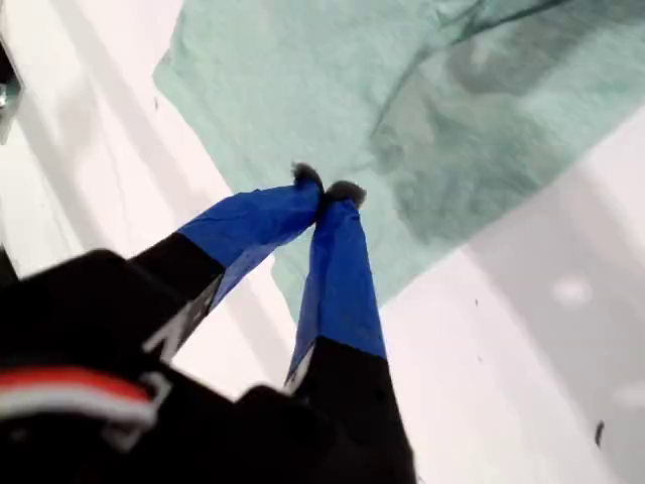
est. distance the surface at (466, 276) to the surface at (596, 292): 59 millimetres
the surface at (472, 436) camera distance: 276 millimetres
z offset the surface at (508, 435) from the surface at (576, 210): 47 millimetres
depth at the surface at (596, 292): 214 millimetres
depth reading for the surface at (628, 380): 214 millimetres
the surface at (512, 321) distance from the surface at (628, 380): 52 millimetres
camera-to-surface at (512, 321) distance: 242 millimetres
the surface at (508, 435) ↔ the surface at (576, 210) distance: 123 millimetres
